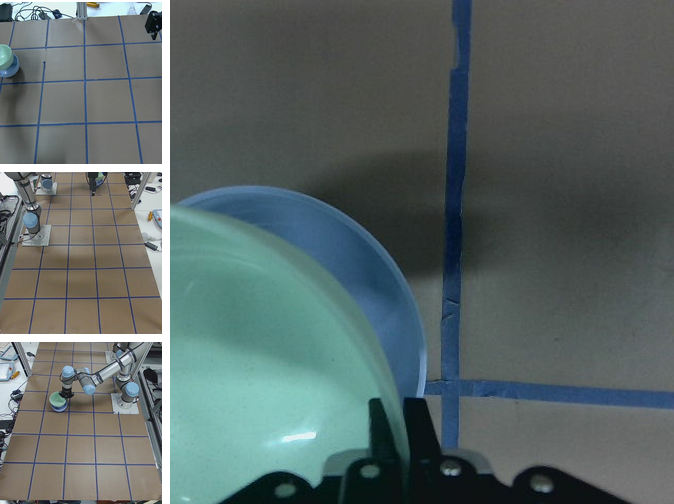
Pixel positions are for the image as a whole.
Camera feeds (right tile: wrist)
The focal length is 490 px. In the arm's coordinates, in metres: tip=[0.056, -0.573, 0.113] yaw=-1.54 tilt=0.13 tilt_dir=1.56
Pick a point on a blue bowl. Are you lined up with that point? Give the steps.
Blue bowl: at (357, 284)
Spot straight below the gripper: (404, 359)
Error right in the picture ~ -0.026 m
Error up in the picture ~ 0.031 m
Picture right, in the arm's axes = (cos(yaw), sin(yaw)) = (cos(-1.54), sin(-1.54)) = (0.031, -1.000)
Picture up, in the arm's axes = (-sin(yaw), cos(yaw)) = (1.000, 0.031)
Move = error right * picture right + error up * picture up = -0.026 * (0.031, -1.000) + 0.031 * (1.000, 0.031) = (0.030, 0.027) m
Goal = tip + move = (0.056, -0.573) + (0.030, 0.027) = (0.086, -0.546) m
Distance to move = sqrt(0.030**2 + 0.027**2) = 0.040 m
Lined up (within 0.02 m)? 0.040 >= 0.02, so no
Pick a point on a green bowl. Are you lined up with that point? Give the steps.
Green bowl: at (176, 358)
Spot straight below the gripper: (404, 359)
Error right in the picture ~ -0.087 m
Error up in the picture ~ 0.016 m
Picture right, in the arm's axes = (cos(yaw), sin(yaw)) = (cos(-1.54), sin(-1.54)) = (0.031, -1.000)
Picture up, in the arm's axes = (-sin(yaw), cos(yaw)) = (1.000, 0.031)
Move = error right * picture right + error up * picture up = -0.087 * (0.031, -1.000) + 0.016 * (1.000, 0.031) = (0.013, 0.087) m
Goal = tip + move = (0.056, -0.573) + (0.013, 0.087) = (0.069, -0.486) m
Distance to move = sqrt(0.013**2 + 0.087**2) = 0.088 m
Lined up (within 0.02 m)? 0.088 >= 0.02, so no
